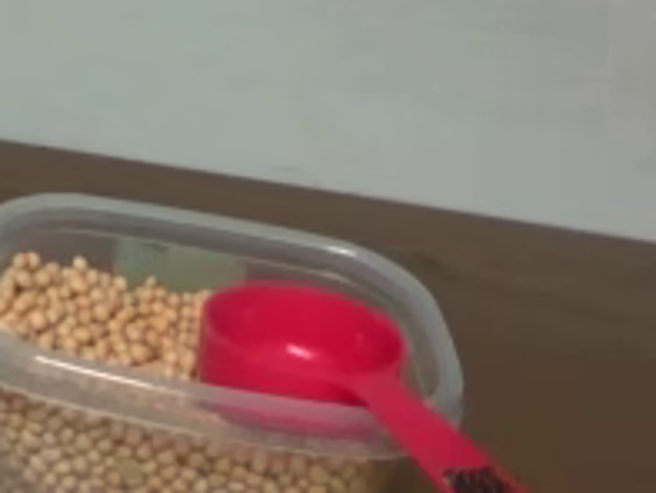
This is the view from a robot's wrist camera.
larger camera distance the surface at (224, 421) or the surface at (288, 64): the surface at (288, 64)
the surface at (404, 151) z distance from camera: 645 mm
the surface at (554, 121) depth: 653 mm
depth at the surface at (554, 261): 633 mm
the surface at (531, 154) distance from viewpoint: 659 mm
